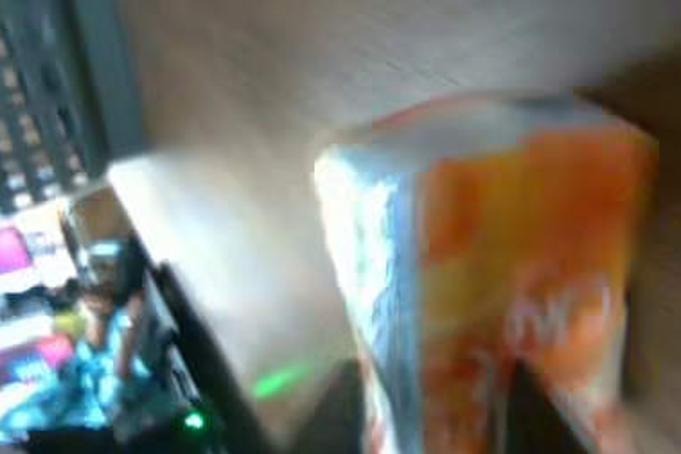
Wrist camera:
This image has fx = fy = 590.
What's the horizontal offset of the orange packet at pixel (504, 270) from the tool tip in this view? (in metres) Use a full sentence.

I need to move sideways to line up with the orange packet at pixel (504, 270), and the move is 0.012 metres to the right.

